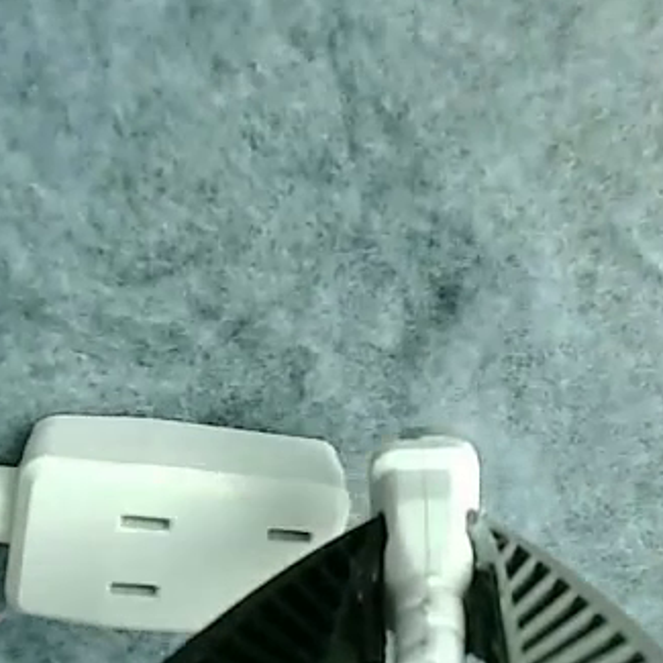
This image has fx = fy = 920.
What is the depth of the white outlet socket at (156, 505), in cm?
15.5
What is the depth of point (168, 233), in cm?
13.7
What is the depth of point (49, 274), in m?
0.134
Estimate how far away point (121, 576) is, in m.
0.147
